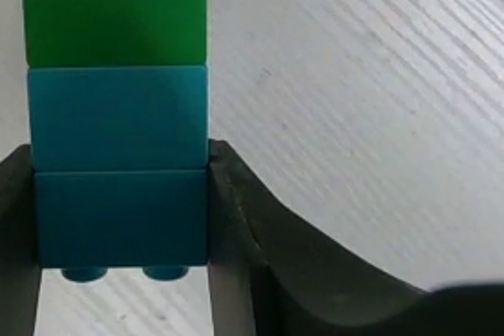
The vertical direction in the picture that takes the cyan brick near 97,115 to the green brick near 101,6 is up.
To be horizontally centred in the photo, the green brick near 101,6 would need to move right.
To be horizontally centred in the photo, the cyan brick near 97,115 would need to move right.
